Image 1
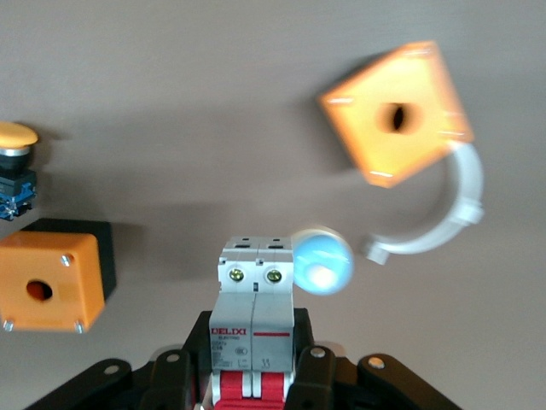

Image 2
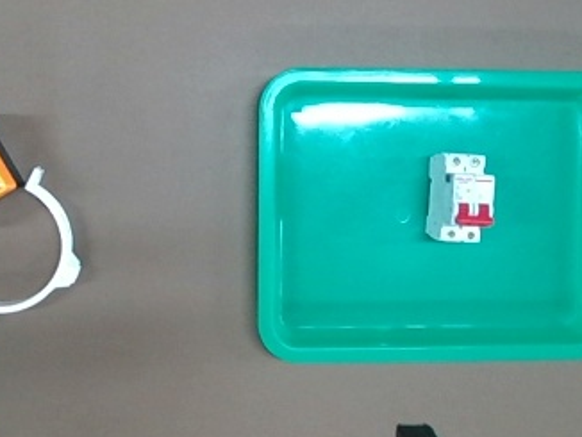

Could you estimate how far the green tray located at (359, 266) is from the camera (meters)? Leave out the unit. 0.657
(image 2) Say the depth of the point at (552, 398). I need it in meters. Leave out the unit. 0.691
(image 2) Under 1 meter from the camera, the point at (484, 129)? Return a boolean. true
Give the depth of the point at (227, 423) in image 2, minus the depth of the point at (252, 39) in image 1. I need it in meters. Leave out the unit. 0.386
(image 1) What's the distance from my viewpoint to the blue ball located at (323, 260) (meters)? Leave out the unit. 0.300
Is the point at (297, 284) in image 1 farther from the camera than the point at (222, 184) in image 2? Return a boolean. false
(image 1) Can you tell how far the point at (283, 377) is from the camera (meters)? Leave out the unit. 0.142
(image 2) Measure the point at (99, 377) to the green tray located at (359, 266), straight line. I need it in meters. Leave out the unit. 0.264
